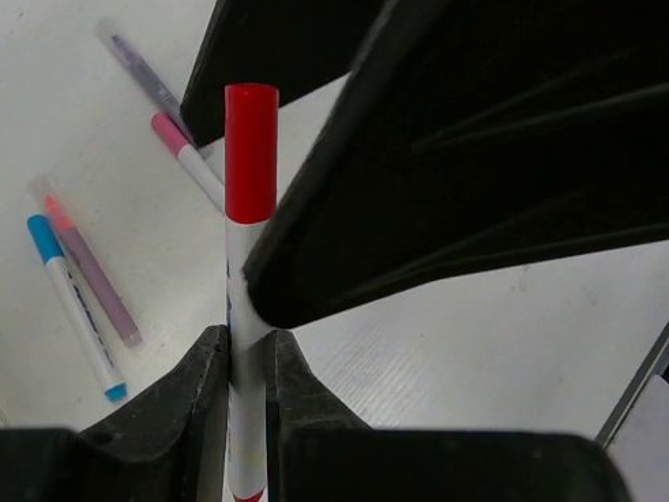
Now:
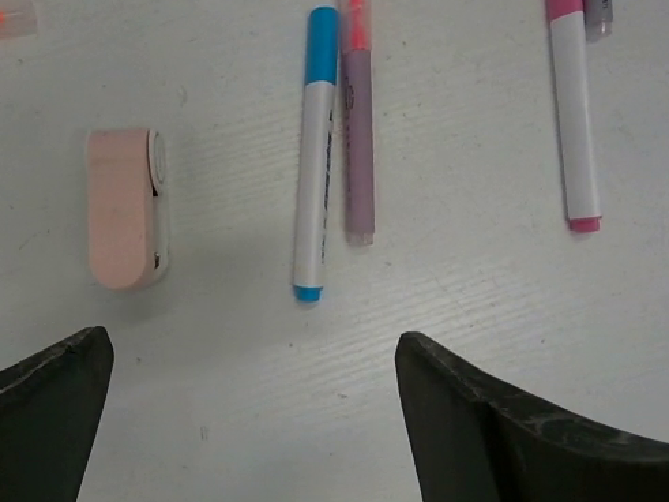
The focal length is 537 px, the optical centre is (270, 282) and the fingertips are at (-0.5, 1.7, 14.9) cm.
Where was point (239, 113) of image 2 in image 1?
[11, 306]
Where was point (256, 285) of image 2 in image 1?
[79, 409]
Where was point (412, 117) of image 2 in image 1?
[126, 250]
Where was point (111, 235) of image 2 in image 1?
out of view
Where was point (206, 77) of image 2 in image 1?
out of view
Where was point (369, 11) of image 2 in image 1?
[63, 205]
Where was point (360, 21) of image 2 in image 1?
[60, 212]
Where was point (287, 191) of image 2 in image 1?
[69, 336]
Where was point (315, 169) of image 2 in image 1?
[75, 312]
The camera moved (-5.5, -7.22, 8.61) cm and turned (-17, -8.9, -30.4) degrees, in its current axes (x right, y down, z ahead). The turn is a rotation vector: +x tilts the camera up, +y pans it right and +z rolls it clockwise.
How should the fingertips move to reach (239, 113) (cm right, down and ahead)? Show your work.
Same point in image 1: (11, 306)
Lens distortion: small
With the camera's turn undone = (11, 306) rotated by (17, 8.9, 30.4) degrees = (156, 38)
Parallax in x = 156 - 239 = -83 px
Pixels from centre = 156 - 270 = -114 px
Depth = (focal length * move right - pixels from centre * move ahead) / parallax = (537 * (-5.5) - (-114) * 8.61) / (-83) = (-2953.5 - (-981.54)) / (-83) = -1971.96 / (-83) = 23.8 cm
Right of the camera = (x - centre x) * depth / focal length = (239 - 270) * 23.8 / 537 = -1.4 cm
Down from the camera = (y - centre y) * depth / focal length = (113 - 282) * 23.8 / 537 = -7.5 cm
From the fingertips = (right, down, depth) - fingertips = (-1.4, -7.5, 23.8) - (-0.5, 1.7, 14.9) = (-0.9, -9.2, 8.9) cm
Would the fingertips close on that exact spot? no
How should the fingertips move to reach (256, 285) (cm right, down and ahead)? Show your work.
Same point in image 1: (79, 409)
Lens distortion: small
With the camera's turn undone = (79, 409) rotated by (17, 8.9, 30.4) degrees = (170, 165)
Parallax in y = 165 - 285 = -120 px
Pixels from centre = 165 - 282 = -117 px
Depth = (focal length * move down - pixels from centre * move ahead) / parallax = (537 * (-7.22) - (-117) * 8.61) / (-120) = (-3877.14 - (-1007.37)) / (-120) = -2869.77 / (-120) = 23.9 cm
Right of the camera = (x - centre x) * depth / focal length = (256 - 270) * 23.9 / 537 = -0.6 cm
Down from the camera = (y - centre y) * depth / focal length = (285 - 282) * 23.9 / 537 = 0.1 cm
From the fingertips = (right, down, depth) - fingertips = (-0.6, 0.1, 23.9) - (-0.5, 1.7, 14.9) = (-0.1, -1.6, 9.0) cm
Would the fingertips close on that exact spot? no
